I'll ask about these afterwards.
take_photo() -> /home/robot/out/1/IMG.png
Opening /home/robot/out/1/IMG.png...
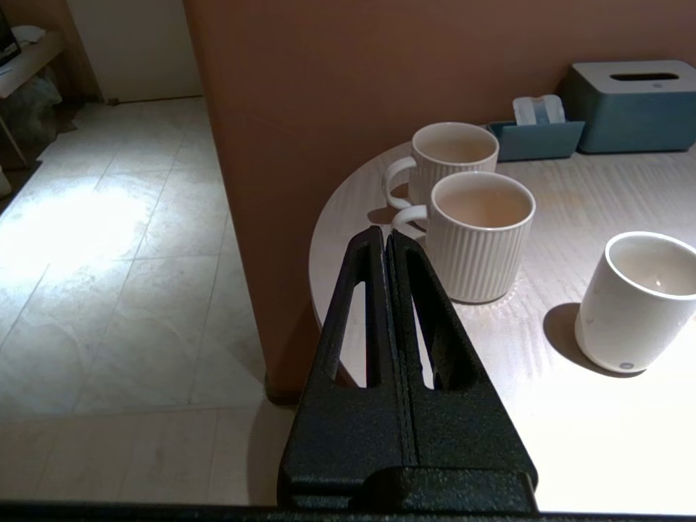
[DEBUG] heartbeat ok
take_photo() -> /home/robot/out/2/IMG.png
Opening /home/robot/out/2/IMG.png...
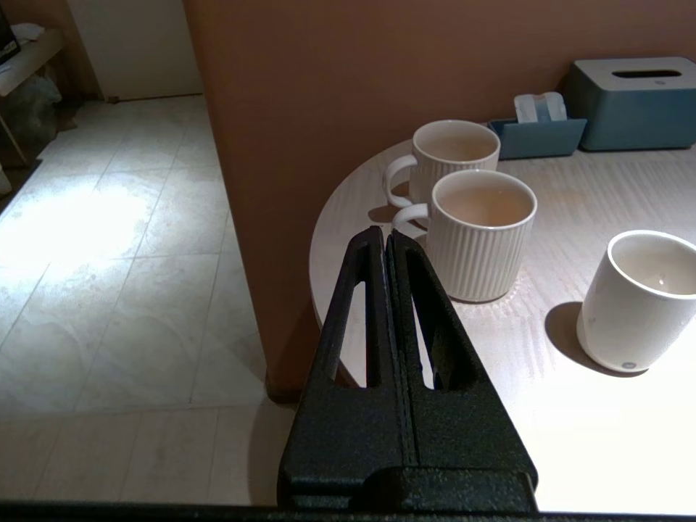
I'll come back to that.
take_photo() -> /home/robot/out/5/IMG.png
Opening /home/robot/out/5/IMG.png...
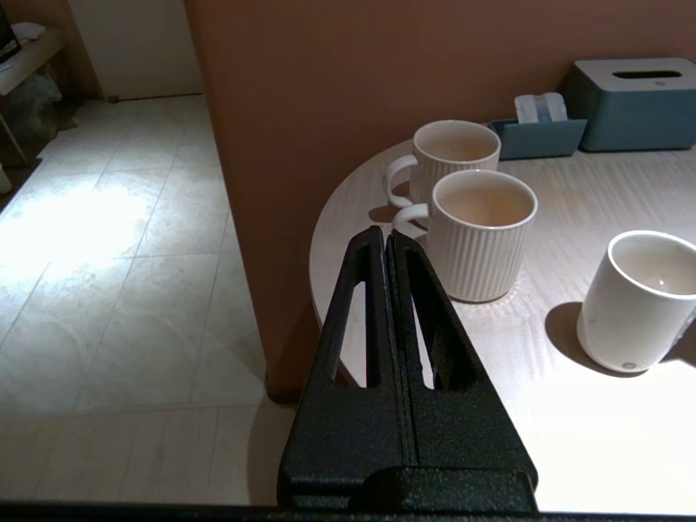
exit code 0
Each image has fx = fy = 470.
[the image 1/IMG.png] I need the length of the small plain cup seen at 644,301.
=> Roughly 121 mm.
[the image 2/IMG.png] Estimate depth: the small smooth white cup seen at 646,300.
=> Roughly 329 mm.
